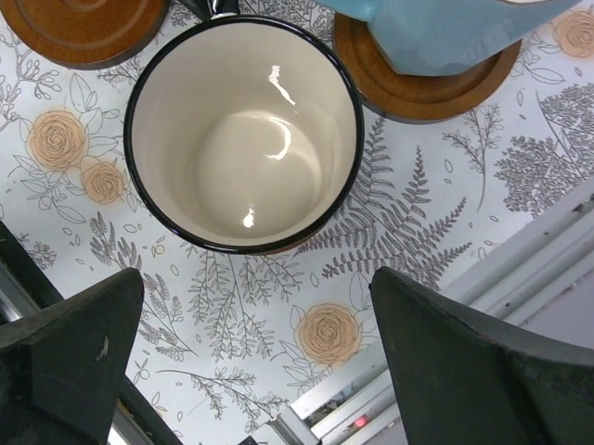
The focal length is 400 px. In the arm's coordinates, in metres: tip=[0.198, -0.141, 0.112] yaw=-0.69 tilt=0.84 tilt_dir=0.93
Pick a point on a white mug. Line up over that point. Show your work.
White mug: at (244, 122)
Where the gripper would land: (267, 248)
Offset right in the picture ~ -0.011 m
Offset up in the picture ~ 0.071 m
Picture right, in the arm's axes = (cos(yaw), sin(yaw)) = (cos(-0.69), sin(-0.69)) = (0.771, -0.637)
Picture up, in the arm's axes = (-sin(yaw), cos(yaw)) = (0.637, 0.771)
Move = offset right * picture right + offset up * picture up = -0.011 * (0.771, -0.637) + 0.071 * (0.637, 0.771) = (0.037, 0.062) m
Goal = tip + move = (0.198, -0.141) + (0.037, 0.062) = (0.235, -0.079) m
Length of the move = sqrt(0.037**2 + 0.062**2) = 0.072 m
Lined up before moving (within 0.02 m)? 0.072 >= 0.02, so no
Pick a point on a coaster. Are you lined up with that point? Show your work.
Coaster: at (85, 32)
Where the gripper would land: (267, 248)
Offset right in the picture ~ -0.112 m
Offset up in the picture ~ 0.134 m
Picture right, in the arm's axes = (cos(yaw), sin(yaw)) = (cos(-0.69), sin(-0.69)) = (0.771, -0.637)
Picture up, in the arm's axes = (-sin(yaw), cos(yaw)) = (0.637, 0.771)
Move = offset right * picture right + offset up * picture up = -0.112 * (0.771, -0.637) + 0.134 * (0.637, 0.771) = (-0.001, 0.175) m
Goal = tip + move = (0.198, -0.141) + (-0.001, 0.175) = (0.197, 0.034) m
Length of the move = sqrt((-0.001)**2 + 0.175**2) = 0.175 m
Lined up (within 0.02 m)? 0.175 >= 0.02, so no
